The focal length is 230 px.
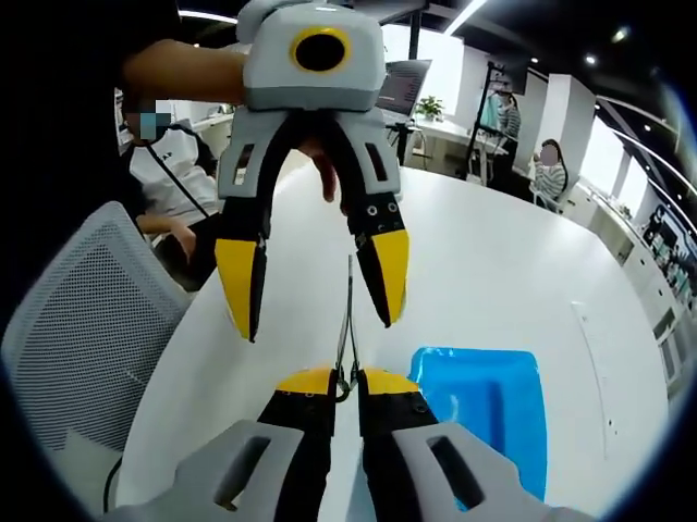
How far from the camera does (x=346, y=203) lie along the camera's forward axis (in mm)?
126

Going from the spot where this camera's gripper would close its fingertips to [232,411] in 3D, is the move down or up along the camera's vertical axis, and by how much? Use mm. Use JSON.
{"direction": "down", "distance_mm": 63}

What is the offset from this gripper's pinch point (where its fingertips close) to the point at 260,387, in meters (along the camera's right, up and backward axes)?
(-0.082, -0.045, -0.044)

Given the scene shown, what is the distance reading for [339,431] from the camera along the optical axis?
0.150 meters

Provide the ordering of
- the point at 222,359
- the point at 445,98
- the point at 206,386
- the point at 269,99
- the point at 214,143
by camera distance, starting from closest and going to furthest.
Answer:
the point at 269,99, the point at 206,386, the point at 222,359, the point at 214,143, the point at 445,98

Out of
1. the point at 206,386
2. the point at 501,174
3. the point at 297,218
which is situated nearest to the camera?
the point at 206,386

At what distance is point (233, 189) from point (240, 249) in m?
0.032

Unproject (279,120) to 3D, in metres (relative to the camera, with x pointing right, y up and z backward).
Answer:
(-0.040, 0.082, -0.107)

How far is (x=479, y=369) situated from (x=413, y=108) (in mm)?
723

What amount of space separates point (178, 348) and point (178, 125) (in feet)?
3.530

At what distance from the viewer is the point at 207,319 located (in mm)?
213

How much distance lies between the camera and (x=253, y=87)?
0.280 feet

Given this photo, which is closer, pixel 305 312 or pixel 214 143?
pixel 305 312

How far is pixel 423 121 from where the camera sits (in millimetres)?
2068

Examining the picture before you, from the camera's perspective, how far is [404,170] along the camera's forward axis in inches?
23.45

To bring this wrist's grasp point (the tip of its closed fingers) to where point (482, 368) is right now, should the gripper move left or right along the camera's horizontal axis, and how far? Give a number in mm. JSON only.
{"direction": "right", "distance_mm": 113}

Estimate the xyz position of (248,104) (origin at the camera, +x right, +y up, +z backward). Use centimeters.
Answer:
(-5.8, 9.2, -9.8)

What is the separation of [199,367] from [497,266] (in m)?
0.417

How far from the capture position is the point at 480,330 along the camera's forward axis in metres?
0.229

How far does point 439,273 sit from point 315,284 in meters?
0.163

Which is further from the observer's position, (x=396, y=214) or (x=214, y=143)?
(x=214, y=143)

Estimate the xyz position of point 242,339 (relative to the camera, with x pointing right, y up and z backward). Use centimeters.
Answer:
(-10.7, -7.3, -20.2)

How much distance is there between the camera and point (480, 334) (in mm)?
224

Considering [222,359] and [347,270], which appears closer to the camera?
[222,359]

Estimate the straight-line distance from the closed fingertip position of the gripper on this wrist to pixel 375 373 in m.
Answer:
0.027

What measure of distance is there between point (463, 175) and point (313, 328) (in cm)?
214.6

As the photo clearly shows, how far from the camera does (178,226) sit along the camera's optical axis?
1.791ft
